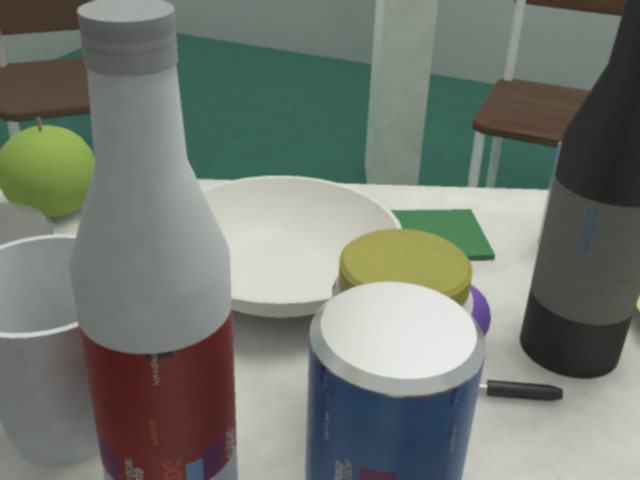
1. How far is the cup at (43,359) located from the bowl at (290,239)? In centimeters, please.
They're about 25.6 cm apart.
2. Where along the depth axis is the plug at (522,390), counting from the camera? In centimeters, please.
That's 42.1 cm.
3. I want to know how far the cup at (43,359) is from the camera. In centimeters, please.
32.6 cm from the camera.
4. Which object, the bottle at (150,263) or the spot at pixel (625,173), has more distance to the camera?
The spot at pixel (625,173), by depth.
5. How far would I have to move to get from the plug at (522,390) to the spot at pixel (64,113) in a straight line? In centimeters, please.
Approximately 184.9 cm.
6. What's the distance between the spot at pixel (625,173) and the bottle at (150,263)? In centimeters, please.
Just about 24.3 cm.
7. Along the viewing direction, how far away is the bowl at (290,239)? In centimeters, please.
Close to 55.7 cm.
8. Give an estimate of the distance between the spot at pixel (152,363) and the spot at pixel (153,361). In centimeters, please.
They're about 0.1 cm apart.
